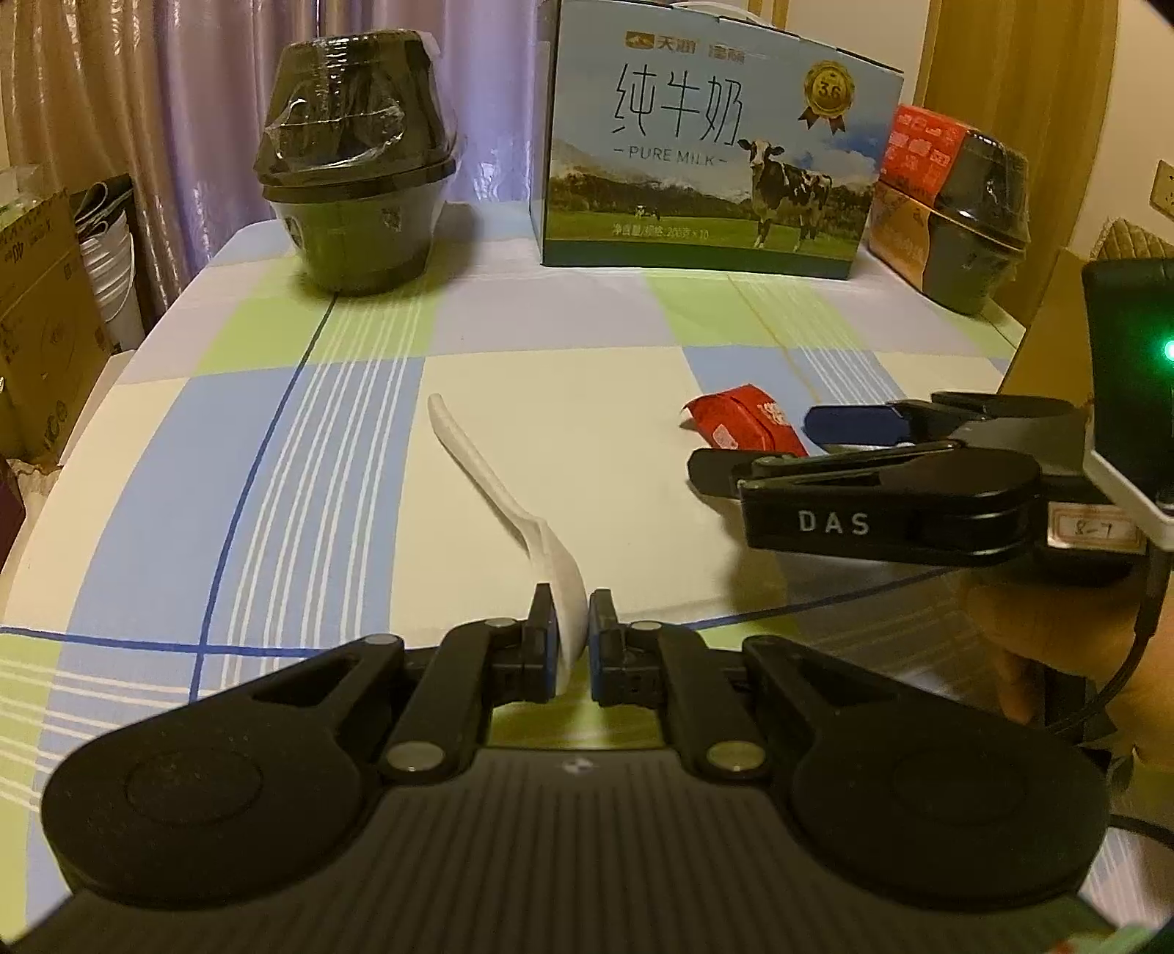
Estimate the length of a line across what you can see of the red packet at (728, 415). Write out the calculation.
Actual size ≈ 4.8 cm
Edge pixels: (683, 412), (787, 421)
Size in the image = sqrt((787 - 683)^2 + (421 - 412)^2) = 104 px
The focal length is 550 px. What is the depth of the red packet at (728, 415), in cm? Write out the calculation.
Distance = focal length * actual size / size in the image = 550 * 4.8 / 104 = 25.4 cm
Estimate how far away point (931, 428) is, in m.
0.20
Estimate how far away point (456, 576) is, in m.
0.19
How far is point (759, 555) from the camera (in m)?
0.20
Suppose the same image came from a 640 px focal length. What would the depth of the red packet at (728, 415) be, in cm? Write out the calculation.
Distance = focal length * actual size / size in the image = 640 * 4.8 / 104 = 29.5 cm
